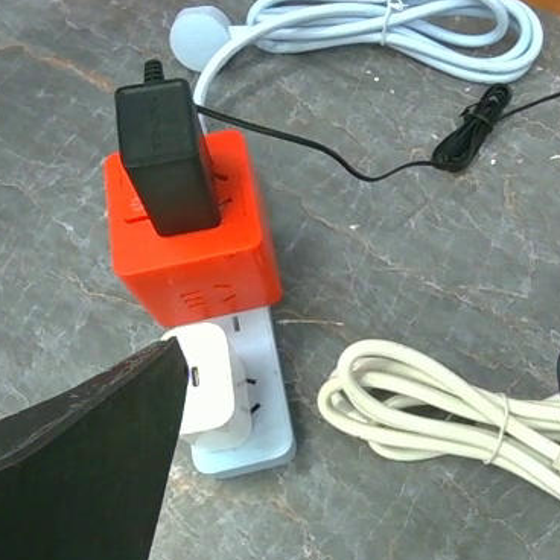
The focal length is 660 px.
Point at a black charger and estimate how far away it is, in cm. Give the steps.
Position in the image: (163, 155)
Edges: (144, 67), (181, 232)
Apparent size = √((181 - 144)² + (232 - 67)²) = 169 px
Real size ≈ 6.1 cm
Depth = focal length × real size / apparent size = 660 × 6.1 / 169 = 23.8 cm
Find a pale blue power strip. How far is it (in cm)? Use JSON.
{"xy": [253, 445], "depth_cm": 28.3}
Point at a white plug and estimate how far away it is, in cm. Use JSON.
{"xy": [209, 381], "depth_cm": 25.1}
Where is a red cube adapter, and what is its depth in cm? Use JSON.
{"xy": [190, 254], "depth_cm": 25.6}
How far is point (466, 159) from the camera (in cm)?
36.8
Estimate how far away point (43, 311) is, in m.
0.338
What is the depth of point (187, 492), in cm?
30.1
